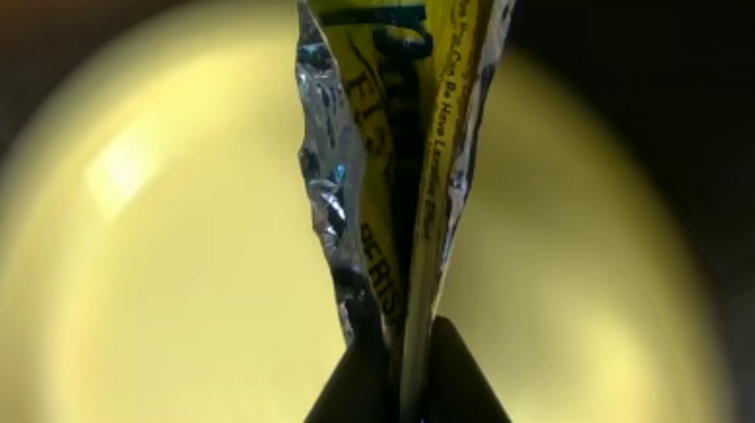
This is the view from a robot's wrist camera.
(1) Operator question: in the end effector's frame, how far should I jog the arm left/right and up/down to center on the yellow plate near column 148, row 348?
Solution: You'd move 67 mm left and 50 mm down.
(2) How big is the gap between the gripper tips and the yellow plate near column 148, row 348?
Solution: That's about 102 mm.
